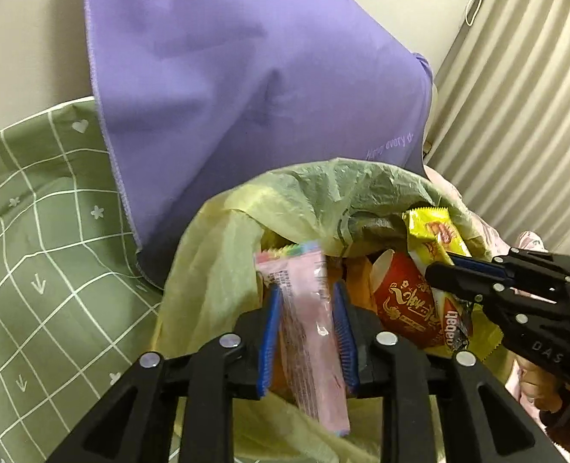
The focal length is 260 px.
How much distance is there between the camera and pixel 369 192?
188mm

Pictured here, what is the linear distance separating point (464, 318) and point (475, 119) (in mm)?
1804

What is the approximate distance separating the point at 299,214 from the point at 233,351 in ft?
0.393

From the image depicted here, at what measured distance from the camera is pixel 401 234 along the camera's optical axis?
19.3cm

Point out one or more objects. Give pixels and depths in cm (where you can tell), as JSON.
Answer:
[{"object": "yellow-green trash bag", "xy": [220, 261], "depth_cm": 13.0}, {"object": "big purple pillow", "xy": [242, 82], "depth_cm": 18.3}, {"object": "yellow wafer wrapper", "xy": [431, 233], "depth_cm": 15.7}, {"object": "red snack cup", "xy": [406, 301], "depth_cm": 16.6}, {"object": "green checked cloth", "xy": [28, 255]}, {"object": "pink wrapper", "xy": [307, 332], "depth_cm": 11.8}]

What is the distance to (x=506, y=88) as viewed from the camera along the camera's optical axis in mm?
1038

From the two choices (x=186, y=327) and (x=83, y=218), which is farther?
(x=83, y=218)

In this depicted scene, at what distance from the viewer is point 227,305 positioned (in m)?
0.122

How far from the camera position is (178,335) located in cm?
13.2

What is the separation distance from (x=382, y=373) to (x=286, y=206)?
0.126 meters

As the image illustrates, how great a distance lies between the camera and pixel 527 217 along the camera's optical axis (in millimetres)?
1258

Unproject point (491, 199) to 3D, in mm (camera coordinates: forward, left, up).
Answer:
(1425, -1448, 223)

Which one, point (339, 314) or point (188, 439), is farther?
point (339, 314)

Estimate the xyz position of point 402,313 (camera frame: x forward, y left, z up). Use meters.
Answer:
(0.168, -0.083, -0.059)

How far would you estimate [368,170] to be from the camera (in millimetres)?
180

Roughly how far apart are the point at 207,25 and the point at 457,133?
184.0 cm

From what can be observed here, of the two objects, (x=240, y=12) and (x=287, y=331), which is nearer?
(x=287, y=331)

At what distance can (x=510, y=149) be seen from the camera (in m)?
1.193
